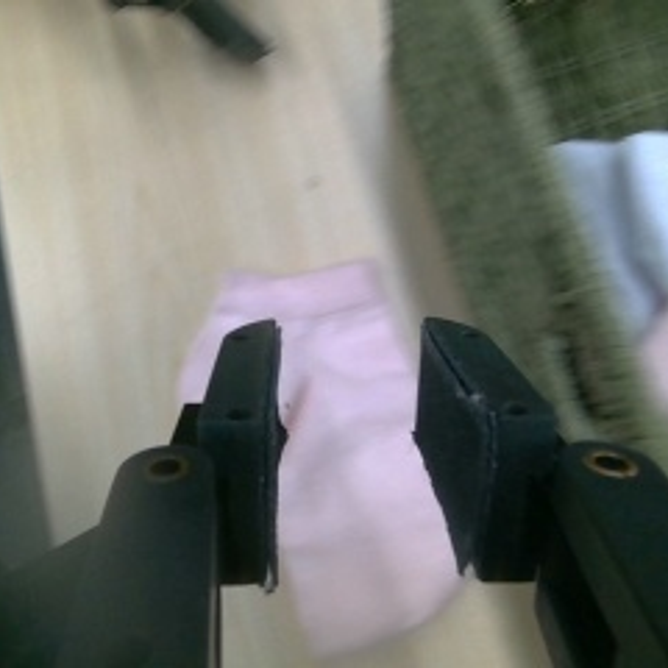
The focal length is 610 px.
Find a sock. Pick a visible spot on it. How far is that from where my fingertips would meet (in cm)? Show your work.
Where the fingertips would meet: pixel (344, 368), depth ≈ 11.2 cm
Sock: pixel (335, 299), depth ≈ 25.9 cm
Forward = object depth − fingertip depth = 25.9 − 11.2 = 14.7 cm
Right of the fingertips ≈ 0.8 cm
Down from the fingertips ≈ -2.1 cm
Total distance = √(forward² + right² + down²) = √(14.7² + 0.8² + (-2.1)²) = 14.9 cm
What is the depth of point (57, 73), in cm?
30.6
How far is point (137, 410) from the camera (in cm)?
26.3
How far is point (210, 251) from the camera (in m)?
0.273
